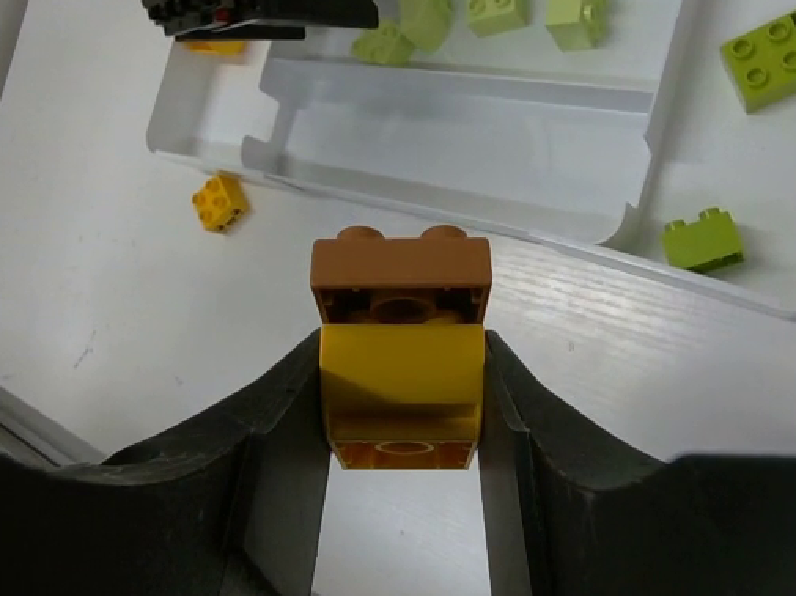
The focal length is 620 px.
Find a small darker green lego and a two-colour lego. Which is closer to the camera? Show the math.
Small darker green lego: pixel (700, 241), depth ≈ 27.5 cm
Two-colour lego: pixel (398, 285), depth ≈ 10.8 cm
Comparison: 10.8 < 27.5
Answer: two-colour lego
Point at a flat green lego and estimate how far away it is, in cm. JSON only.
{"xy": [787, 49], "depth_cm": 28.0}
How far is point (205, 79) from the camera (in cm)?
49.6
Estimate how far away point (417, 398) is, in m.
0.119
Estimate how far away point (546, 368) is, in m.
0.335
